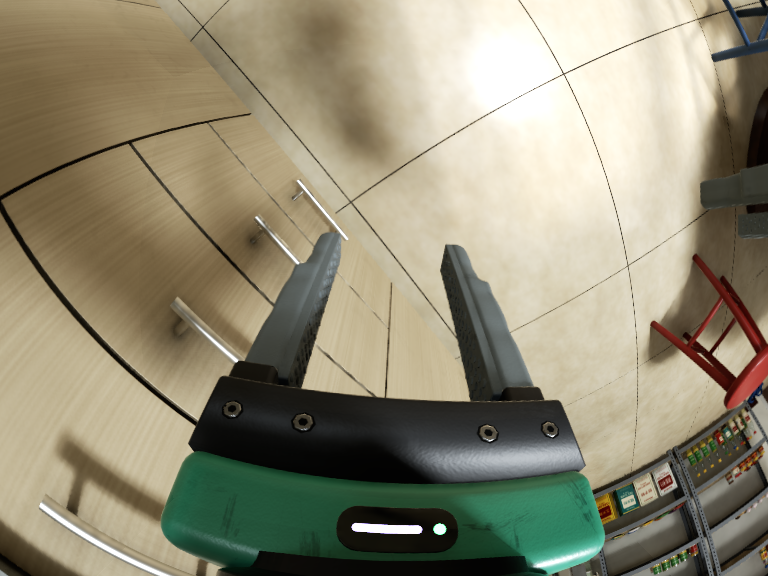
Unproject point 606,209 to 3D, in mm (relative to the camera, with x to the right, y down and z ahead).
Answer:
(601, -212, 674)

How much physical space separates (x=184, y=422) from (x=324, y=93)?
65.2 centimetres

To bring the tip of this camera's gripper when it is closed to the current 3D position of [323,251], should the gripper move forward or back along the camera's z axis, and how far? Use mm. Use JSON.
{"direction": "back", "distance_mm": 26}

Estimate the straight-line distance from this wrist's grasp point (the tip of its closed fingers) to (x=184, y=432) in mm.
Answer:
207

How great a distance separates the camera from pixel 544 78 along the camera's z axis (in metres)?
0.519

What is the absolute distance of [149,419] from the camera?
0.552ft

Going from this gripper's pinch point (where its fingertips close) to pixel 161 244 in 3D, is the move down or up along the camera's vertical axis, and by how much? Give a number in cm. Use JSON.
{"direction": "up", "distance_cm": 2.3}

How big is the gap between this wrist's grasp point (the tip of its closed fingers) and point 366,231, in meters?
0.605

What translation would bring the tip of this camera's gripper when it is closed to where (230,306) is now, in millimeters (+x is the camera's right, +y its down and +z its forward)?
(-164, 39, 130)

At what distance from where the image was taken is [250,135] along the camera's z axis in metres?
0.493

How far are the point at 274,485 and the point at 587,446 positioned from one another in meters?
2.037

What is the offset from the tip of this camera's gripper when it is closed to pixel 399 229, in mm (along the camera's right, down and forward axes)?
(33, -123, 584)

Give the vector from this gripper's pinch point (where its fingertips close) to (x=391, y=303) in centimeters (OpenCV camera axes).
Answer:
(1.2, 5.3, 51.2)

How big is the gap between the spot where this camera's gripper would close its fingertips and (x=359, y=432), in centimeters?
12.2

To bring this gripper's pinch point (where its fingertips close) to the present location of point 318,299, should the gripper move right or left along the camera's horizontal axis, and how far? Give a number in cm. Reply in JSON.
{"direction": "left", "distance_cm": 2.9}

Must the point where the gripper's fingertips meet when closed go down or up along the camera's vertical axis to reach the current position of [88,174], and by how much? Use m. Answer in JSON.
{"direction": "up", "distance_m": 0.089}

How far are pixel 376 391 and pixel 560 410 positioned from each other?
41.7 centimetres

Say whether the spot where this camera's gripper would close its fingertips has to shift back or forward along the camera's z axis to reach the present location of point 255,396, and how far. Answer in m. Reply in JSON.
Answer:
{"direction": "back", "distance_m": 0.108}

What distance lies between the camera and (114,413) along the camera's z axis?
0.146 m

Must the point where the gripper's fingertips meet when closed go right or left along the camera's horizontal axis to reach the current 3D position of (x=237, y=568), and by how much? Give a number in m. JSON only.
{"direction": "left", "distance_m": 0.027}
